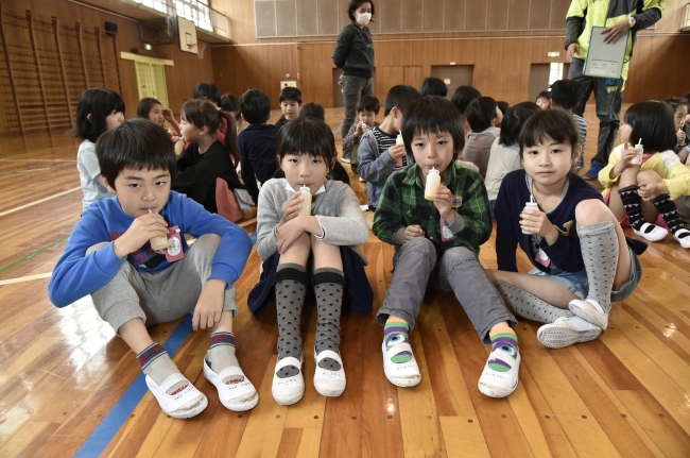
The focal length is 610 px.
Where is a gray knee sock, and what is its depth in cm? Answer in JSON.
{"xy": [290, 312], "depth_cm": 166.2}
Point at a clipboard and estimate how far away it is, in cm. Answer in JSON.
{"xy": [604, 55], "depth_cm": 366.3}
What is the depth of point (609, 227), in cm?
165.8
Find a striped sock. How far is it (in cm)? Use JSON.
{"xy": [223, 355], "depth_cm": 157.9}
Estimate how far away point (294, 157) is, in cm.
182.8
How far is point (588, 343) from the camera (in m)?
1.74
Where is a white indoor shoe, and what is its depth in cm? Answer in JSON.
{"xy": [567, 332], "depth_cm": 168.5}
